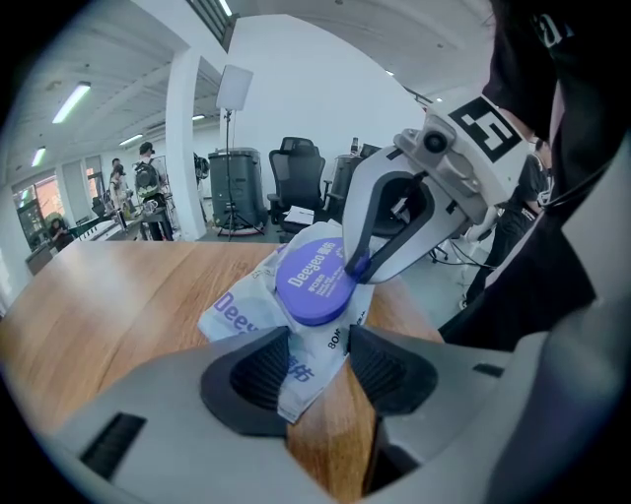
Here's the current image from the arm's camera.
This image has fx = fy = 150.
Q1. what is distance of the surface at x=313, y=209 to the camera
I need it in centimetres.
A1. 154.1 centimetres, roughly.

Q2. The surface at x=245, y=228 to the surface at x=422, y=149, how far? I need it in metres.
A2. Roughly 2.006 metres in a straight line.

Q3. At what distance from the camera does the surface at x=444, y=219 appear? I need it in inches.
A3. It's about 3.4 inches away.

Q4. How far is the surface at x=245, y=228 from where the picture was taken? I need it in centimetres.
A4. 180.2 centimetres or so.

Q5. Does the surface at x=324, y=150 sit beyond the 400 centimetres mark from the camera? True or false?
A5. False

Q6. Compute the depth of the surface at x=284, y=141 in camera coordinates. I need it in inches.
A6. Around 46.9 inches.

